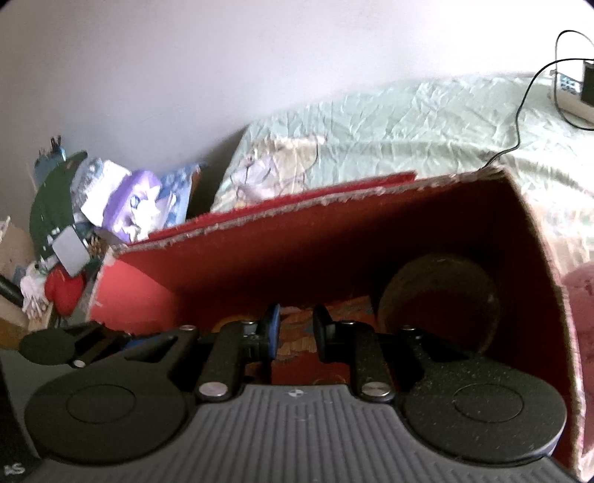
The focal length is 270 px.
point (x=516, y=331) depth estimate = 11.3 centimetres
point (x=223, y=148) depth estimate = 61.2 centimetres
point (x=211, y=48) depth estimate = 41.1 centimetres
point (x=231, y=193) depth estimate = 41.2 centimetres
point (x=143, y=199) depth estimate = 50.1 centimetres
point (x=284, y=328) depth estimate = 20.6 centimetres
